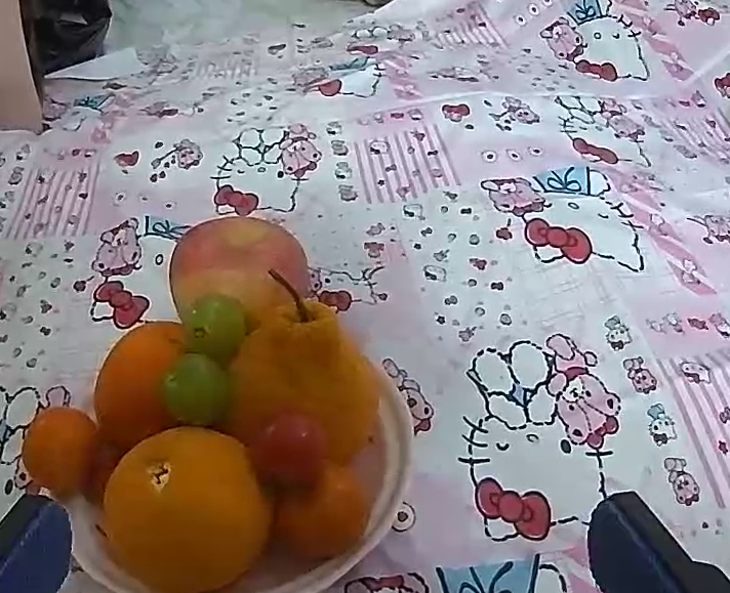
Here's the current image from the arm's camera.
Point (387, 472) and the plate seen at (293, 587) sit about 81 millimetres from each other.
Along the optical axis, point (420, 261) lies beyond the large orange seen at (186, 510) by 222 millimetres.
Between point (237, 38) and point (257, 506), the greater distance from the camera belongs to point (237, 38).
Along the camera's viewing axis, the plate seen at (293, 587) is 264 millimetres out.
